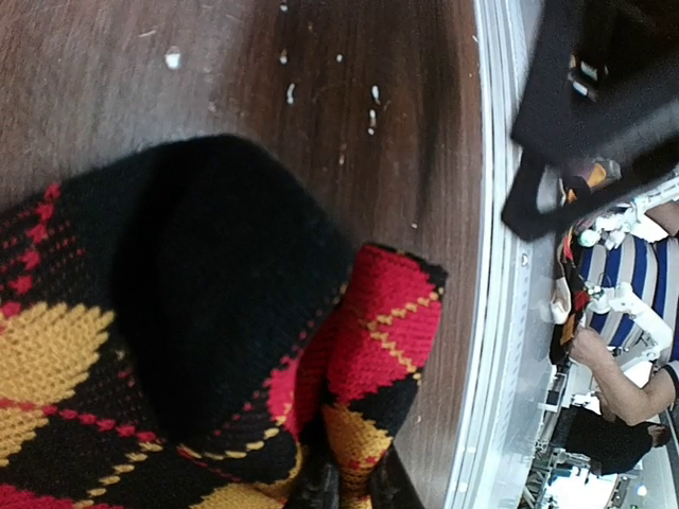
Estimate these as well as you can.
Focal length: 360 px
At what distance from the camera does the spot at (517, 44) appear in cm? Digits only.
24.8
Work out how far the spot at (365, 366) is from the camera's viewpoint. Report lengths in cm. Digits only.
7.4
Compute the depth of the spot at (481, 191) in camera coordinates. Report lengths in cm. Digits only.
18.3
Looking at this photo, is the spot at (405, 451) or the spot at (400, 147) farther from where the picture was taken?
spot at (405, 451)
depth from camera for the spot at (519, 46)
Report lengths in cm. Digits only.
25.4
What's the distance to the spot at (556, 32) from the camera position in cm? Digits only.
6.1
